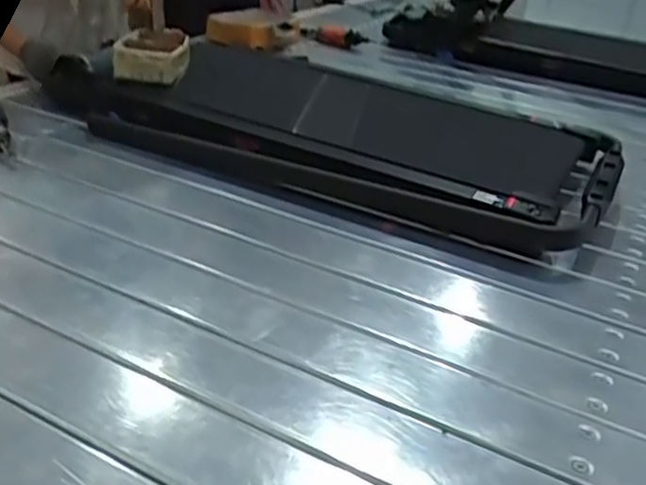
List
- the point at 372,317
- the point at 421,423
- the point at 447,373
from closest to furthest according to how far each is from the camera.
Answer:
the point at 421,423 → the point at 447,373 → the point at 372,317

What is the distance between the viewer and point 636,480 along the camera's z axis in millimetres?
627

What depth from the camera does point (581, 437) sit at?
677 millimetres

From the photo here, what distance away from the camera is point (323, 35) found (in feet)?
7.665

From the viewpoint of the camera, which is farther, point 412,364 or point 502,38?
point 502,38

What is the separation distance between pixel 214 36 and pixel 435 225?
1.374 m

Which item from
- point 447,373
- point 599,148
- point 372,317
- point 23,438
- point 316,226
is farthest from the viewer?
point 599,148

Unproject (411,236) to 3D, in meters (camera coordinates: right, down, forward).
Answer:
(0.138, -0.010, 1.034)

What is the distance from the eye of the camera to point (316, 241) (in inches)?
41.26

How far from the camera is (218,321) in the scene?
2.685ft

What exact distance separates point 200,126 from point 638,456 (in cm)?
89.3

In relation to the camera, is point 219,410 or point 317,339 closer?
point 219,410

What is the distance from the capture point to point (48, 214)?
1019 millimetres

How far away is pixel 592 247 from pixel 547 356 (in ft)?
0.991

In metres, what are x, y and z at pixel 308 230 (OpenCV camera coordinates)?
(-0.022, -0.019, 1.049)

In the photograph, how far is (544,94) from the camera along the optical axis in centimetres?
196.4

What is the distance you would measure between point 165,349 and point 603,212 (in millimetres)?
764

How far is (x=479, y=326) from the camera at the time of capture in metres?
0.839

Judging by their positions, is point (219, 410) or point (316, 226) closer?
point (219, 410)

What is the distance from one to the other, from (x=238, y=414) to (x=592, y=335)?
46.3 centimetres

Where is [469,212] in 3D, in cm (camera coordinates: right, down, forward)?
(22.7, -4.6, 103.1)

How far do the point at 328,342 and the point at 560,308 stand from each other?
1.069ft

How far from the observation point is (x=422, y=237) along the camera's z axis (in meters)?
1.034
